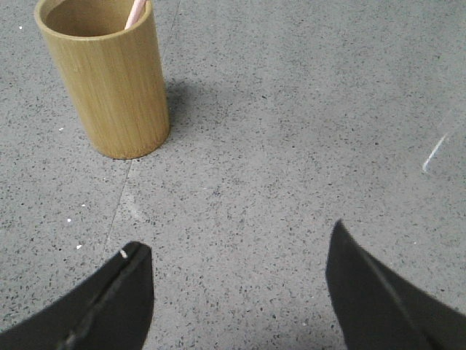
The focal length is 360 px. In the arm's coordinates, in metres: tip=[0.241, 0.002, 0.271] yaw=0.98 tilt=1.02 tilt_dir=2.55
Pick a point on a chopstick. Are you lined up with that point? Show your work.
Chopstick: pixel (136, 12)
Where the gripper would land if lowered straight down: below the picture
Offset right in the picture: about -0.072 m
Offset up in the picture: about 0.209 m
Picture right, in the arm's axes = (cos(yaw), sin(yaw)) = (cos(0.98), sin(0.98)) = (0.557, 0.830)
Picture up, in the arm's axes = (-sin(yaw), cos(yaw)) = (-0.830, 0.557)
Move = offset right * picture right + offset up * picture up = -0.072 * (0.557, 0.830) + 0.209 * (-0.830, 0.557) = (-0.214, 0.057) m
Goal = tip + move = (0.241, 0.002) + (-0.214, 0.057) = (0.027, 0.059) m
Length of the move = sqrt((-0.214)^2 + 0.057^2) = 0.221 m
Lined up (within 0.02 m)? 0.221 >= 0.02, so no
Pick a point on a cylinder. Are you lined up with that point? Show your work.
Cylinder: pixel (106, 76)
Where the gripper would land if lowered straight down: below the picture
Offset right in the picture: about -0.093 m
Offset up in the picture: about 0.168 m
Picture right, in the arm's axes = (cos(yaw), sin(yaw)) = (cos(0.98), sin(0.98)) = (0.557, 0.830)
Picture up, in the arm's axes = (-sin(yaw), cos(yaw)) = (-0.830, 0.557)
Move = offset right * picture right + offset up * picture up = -0.093 * (0.557, 0.830) + 0.168 * (-0.830, 0.557) = (-0.191, 0.016) m
Goal = tip + move = (0.241, 0.002) + (-0.191, 0.016) = (0.050, 0.018) m
Length of the move = sqrt((-0.191)^2 + 0.016^2) = 0.192 m
Lined up (within 0.02 m)? 0.192 >= 0.02, so no
